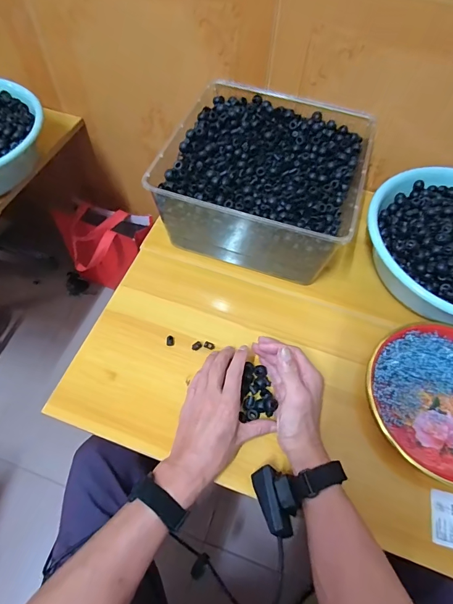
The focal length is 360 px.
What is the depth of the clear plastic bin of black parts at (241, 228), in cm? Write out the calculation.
Edges: (145, 173), (357, 227)
Physical size ≈ 36.0 cm
Apparent size = √((357 - 145)² + (227 - 173)²) = 219 px
Distance from the camera = focal length · physical size / apparent size = 360 · 36.0 / 219 = 59.2 cm
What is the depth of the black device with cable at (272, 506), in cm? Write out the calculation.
Edges: (266, 465), (291, 537)
Physical size ≈ 8.7 cm
Apparent size = √((291 - 266)² + (537 - 465)²) = 76 px
Distance from the camera = focal length · physical size / apparent size = 360 · 8.7 / 76 = 41.2 cm
